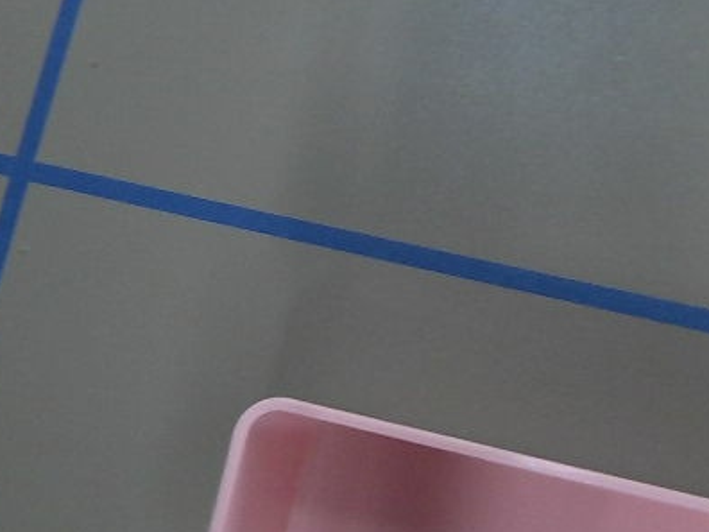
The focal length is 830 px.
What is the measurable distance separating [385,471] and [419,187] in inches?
5.13

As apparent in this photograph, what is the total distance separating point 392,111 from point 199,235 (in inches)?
4.26

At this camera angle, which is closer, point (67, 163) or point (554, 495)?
point (554, 495)

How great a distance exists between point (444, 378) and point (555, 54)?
0.160m

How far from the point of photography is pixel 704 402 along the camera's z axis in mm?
360

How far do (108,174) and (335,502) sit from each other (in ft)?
0.616

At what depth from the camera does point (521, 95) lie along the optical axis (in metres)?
0.384

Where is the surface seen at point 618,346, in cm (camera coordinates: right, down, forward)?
(11.8, 3.6, 36.7)

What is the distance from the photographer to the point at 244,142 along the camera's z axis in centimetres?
39.6

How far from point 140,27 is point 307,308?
161 millimetres

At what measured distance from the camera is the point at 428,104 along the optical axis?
0.389 meters

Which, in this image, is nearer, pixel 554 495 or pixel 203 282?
pixel 554 495

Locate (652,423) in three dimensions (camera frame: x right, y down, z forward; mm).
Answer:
(131, 69, 362)

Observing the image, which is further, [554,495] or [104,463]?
[104,463]

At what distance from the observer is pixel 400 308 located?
379 millimetres

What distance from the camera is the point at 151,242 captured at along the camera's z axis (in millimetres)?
395

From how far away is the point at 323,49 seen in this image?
39.7 cm

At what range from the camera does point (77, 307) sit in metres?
0.395

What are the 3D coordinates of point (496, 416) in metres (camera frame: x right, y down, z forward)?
(0.064, 0.067, 0.369)

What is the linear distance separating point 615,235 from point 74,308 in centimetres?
25.4

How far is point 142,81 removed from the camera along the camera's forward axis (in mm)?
404
